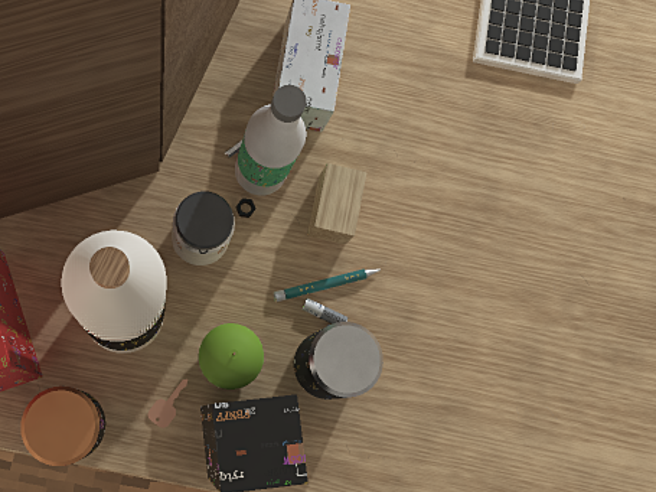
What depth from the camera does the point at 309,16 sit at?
0.988 m

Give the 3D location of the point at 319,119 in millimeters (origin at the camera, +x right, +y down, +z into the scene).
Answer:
(-10, -142, 999)

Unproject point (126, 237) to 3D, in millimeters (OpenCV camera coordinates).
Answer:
(-168, -7, 731)

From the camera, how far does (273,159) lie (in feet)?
2.878

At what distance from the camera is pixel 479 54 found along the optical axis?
108.1 cm

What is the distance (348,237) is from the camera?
0.986 m

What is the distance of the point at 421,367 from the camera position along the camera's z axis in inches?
39.83

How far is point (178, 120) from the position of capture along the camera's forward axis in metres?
0.973

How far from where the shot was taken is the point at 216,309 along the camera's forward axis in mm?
981

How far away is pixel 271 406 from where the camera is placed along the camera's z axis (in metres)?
0.768

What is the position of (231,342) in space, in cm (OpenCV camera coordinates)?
(-9.9, 9.9, 91.5)

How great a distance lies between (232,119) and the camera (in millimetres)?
1025
